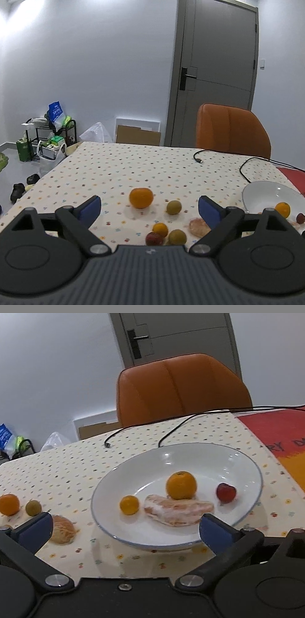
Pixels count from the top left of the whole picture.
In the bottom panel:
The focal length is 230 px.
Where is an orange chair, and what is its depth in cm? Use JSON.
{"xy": [183, 389], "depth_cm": 74.3}
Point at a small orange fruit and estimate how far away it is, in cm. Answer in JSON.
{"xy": [129, 505], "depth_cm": 28.0}
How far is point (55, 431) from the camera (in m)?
1.94
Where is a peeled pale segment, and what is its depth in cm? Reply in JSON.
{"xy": [176, 510], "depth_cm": 24.0}
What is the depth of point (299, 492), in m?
0.22
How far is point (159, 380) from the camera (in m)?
0.72
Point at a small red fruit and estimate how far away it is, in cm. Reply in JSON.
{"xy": [226, 492], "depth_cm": 24.4}
